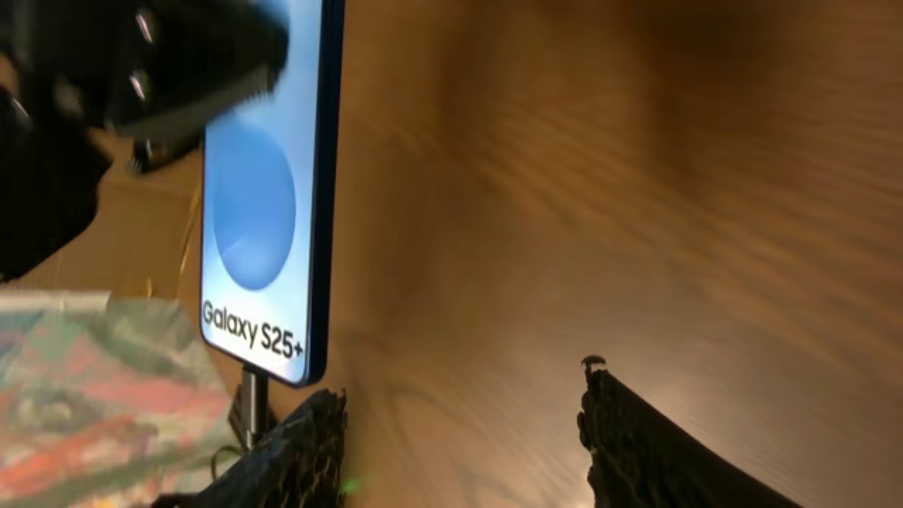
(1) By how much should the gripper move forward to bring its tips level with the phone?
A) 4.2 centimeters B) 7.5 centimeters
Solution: B
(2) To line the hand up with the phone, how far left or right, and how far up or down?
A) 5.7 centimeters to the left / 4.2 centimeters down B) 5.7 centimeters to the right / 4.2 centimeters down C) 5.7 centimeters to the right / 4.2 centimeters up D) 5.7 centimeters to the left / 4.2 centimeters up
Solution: D
